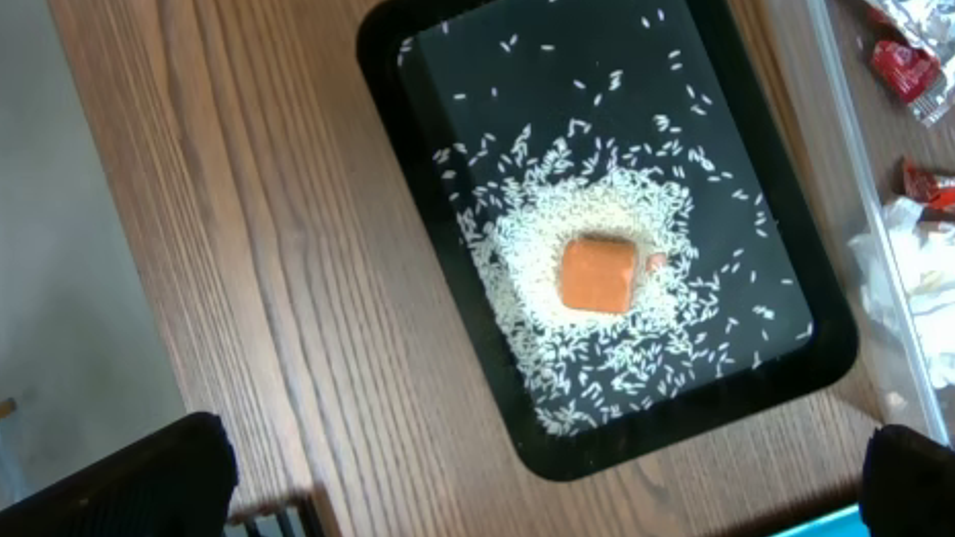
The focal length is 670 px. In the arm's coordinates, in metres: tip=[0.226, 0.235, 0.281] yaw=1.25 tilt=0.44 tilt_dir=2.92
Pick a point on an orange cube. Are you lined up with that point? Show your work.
Orange cube: at (597, 273)
Where the gripper would land: (568, 270)
Offset right in the picture ≈ 0.015 m
Offset up in the picture ≈ -0.001 m
Picture right, in the arm's axes = (cos(yaw), sin(yaw)) = (cos(1.25), sin(1.25)) = (0.315, 0.949)
Picture up, in the arm's axes = (-sin(yaw), cos(yaw)) = (-0.949, 0.315)
Move = offset right × picture right + offset up × picture up = 0.015 × (0.315, 0.949) + (-0.001) × (-0.949, 0.315) = (0.006, 0.014) m
New position = tip + move = (0.226, 0.235) + (0.006, 0.014) = (0.232, 0.249) m
Distance to move = √(0.006² + 0.014²) = 0.015 m
Lined up (within 0.02 m)? 0.015 < 0.02, so yes
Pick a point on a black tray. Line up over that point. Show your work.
Black tray: at (505, 70)
Where the gripper would land: (568, 270)
Offset right in the picture ≈ -0.038 m
Offset up in the picture ≈ 0.111 m
Picture right, in the arm's axes = (cos(yaw), sin(yaw)) = (cos(1.25), sin(1.25)) = (0.315, 0.949)
Picture up, in the arm's axes = (-sin(yaw), cos(yaw)) = (-0.949, 0.315)
Move = offset right × picture right + offset up × picture up = -0.038 × (0.315, 0.949) + 0.111 × (-0.949, 0.315) = (-0.117, -0.001) m
New position = tip + move = (0.226, 0.235) + (-0.117, -0.001) = (0.109, 0.234) m
Distance to move = √((-0.117)² + (-0.001)²) = 0.117 m
Lined up before moving (within 0.02 m)? 0.117 ≥ 0.02, so no
